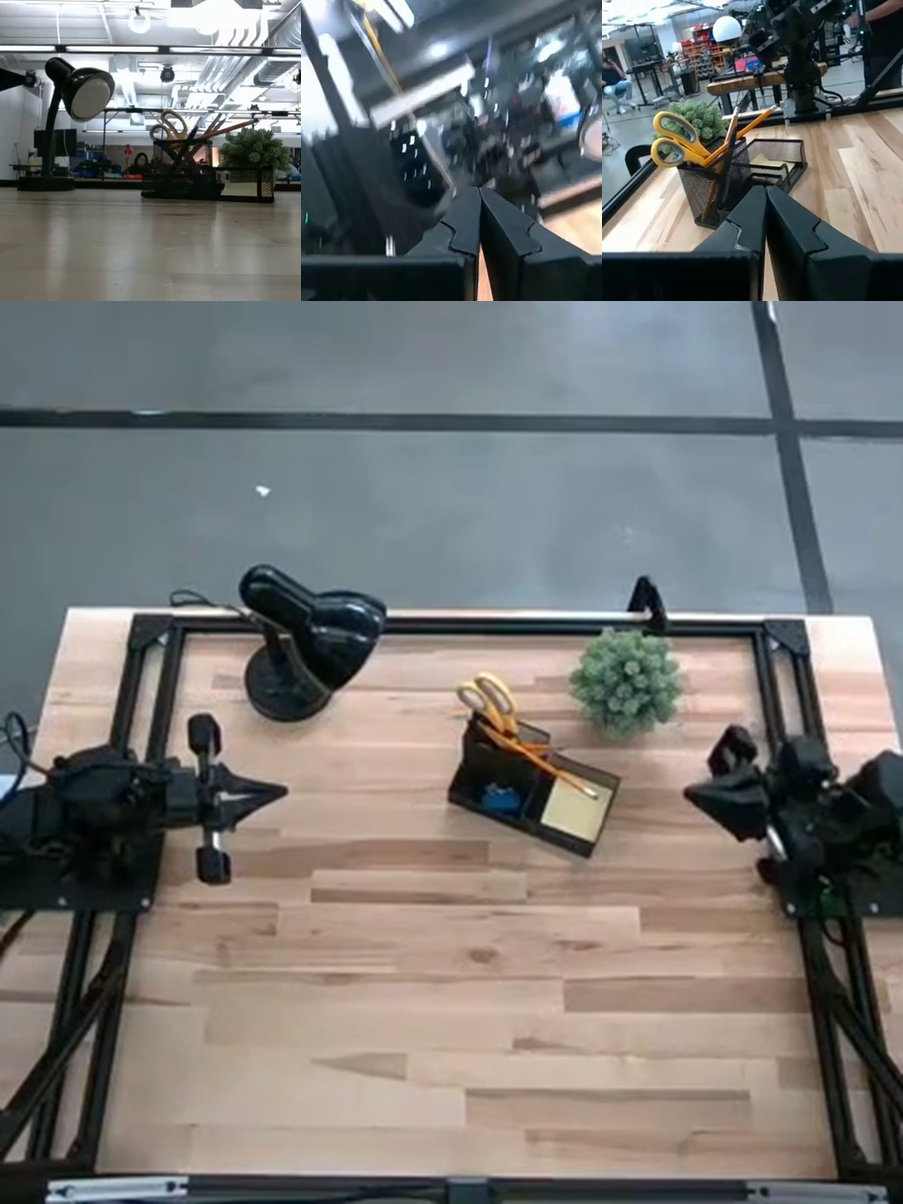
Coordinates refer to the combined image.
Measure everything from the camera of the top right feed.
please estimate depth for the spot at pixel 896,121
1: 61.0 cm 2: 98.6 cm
1
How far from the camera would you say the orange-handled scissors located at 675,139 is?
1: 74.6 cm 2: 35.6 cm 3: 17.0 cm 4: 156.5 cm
2
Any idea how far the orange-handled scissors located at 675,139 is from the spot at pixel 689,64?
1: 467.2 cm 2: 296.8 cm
1
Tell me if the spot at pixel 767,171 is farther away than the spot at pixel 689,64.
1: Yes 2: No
2
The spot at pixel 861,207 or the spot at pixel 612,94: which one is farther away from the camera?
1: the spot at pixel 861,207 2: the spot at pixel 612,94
2
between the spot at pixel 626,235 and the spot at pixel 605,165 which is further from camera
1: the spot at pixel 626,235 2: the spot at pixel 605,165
2
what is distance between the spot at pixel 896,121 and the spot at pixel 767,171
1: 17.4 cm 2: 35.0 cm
2
